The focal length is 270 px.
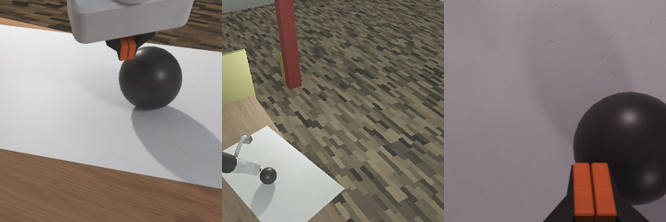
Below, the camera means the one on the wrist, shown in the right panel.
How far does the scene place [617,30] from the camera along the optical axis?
0.656ft

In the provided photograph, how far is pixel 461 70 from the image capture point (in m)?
0.187

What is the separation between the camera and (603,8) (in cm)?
20.0

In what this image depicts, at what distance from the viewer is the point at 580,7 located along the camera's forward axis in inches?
7.81

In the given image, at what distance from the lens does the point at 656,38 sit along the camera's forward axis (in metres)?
0.203

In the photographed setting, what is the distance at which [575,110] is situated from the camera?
0.192 m
